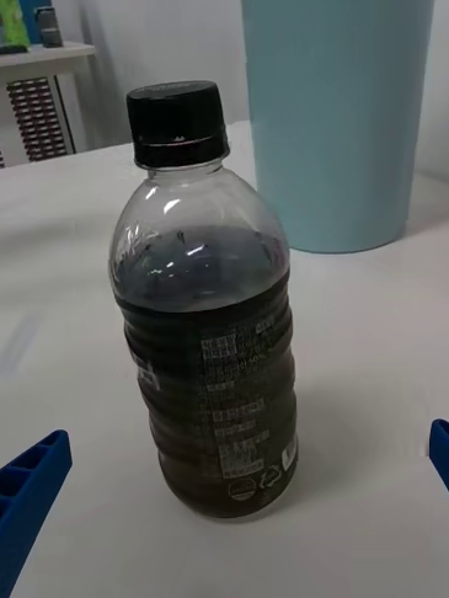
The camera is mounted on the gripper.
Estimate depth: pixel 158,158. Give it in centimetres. 15.4
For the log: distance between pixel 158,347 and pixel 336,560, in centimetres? 12.3
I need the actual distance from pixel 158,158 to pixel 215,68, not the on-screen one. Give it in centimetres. 96.3
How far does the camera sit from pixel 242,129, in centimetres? 85.2
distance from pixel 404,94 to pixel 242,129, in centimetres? 50.9
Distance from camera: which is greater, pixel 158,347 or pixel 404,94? pixel 404,94
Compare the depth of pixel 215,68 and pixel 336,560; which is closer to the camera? pixel 336,560
